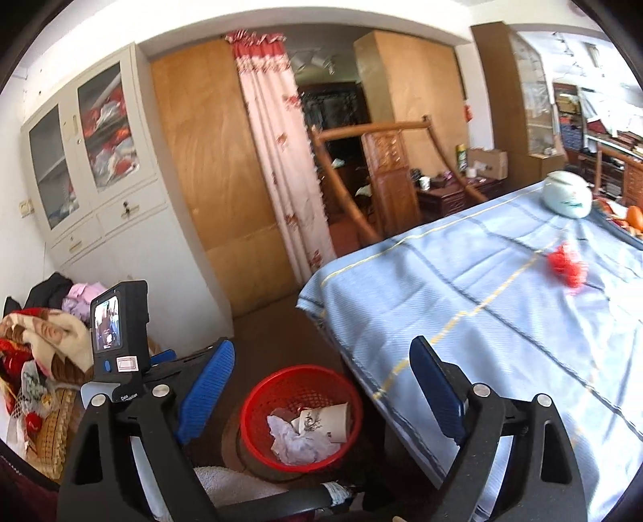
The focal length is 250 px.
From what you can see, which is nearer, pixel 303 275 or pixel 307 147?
pixel 307 147

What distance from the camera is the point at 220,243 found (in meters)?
1.536

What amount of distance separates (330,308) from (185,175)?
4.728 ft

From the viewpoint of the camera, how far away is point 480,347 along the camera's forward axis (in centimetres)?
17.0

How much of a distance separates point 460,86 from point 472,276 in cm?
268.7

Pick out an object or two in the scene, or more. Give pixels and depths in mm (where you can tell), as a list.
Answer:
- red mesh plastic basket (302, 416)
- blue-clothed table (502, 301): 223 mm

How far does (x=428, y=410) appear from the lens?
153 mm

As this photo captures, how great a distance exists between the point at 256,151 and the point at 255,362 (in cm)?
125.0

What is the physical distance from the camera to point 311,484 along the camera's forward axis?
0.365 m

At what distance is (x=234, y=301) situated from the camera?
1.716 m

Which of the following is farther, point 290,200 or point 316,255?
point 316,255

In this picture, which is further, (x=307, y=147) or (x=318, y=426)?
(x=307, y=147)

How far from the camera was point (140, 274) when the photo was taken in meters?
1.012

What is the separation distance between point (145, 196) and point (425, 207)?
1.819m

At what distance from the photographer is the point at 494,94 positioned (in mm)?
1442

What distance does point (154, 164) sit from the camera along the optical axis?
2.766ft

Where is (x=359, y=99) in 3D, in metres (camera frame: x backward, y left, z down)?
(-3.285, -0.589, -2.845)

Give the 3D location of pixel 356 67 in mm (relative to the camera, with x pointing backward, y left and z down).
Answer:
(-2532, -458, -2871)
